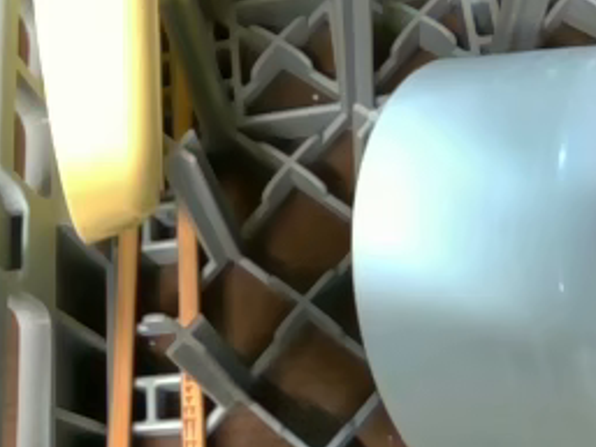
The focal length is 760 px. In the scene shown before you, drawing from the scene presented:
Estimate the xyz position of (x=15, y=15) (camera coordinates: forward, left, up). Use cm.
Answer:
(23.0, 8.8, 6.5)

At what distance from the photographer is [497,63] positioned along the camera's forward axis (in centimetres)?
18.6

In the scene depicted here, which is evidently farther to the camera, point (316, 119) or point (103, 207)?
point (316, 119)

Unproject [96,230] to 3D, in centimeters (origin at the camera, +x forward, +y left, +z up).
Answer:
(19.8, 5.4, -0.2)

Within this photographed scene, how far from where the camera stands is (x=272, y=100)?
0.998 ft

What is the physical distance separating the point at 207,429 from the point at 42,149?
110 mm

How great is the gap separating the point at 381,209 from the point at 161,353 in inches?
5.10

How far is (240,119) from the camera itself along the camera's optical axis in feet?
0.974

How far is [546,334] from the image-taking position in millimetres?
150

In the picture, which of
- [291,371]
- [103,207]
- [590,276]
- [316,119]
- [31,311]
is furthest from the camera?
[316,119]

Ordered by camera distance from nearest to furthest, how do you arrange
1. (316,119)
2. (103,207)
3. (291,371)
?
(103,207)
(291,371)
(316,119)

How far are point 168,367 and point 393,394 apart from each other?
122mm

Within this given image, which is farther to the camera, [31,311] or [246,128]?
[246,128]

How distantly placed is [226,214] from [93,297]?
0.061m

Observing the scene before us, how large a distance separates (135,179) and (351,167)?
125mm

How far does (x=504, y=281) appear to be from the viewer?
0.153m

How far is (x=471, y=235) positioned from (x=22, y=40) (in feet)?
0.531

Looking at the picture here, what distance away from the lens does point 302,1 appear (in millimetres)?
316

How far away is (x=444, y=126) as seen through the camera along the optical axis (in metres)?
0.172

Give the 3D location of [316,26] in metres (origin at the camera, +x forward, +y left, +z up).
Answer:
(0.314, -0.006, 0.078)

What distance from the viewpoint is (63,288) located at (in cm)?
24.0

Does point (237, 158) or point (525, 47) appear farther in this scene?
point (237, 158)

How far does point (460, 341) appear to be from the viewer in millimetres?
156
